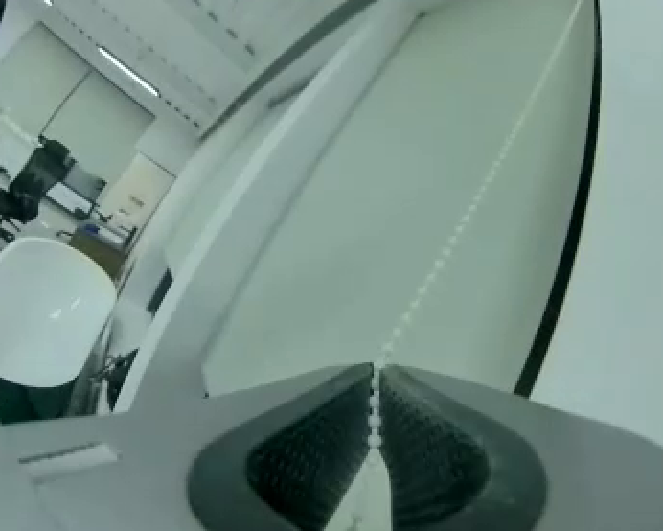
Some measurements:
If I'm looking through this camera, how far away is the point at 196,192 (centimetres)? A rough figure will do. around 221 cm
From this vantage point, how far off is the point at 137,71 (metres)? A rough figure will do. around 3.25 m
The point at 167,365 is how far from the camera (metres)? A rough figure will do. around 0.73 m
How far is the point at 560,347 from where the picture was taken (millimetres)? around 110 mm
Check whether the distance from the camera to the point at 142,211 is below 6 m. yes
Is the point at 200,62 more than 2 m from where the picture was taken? yes
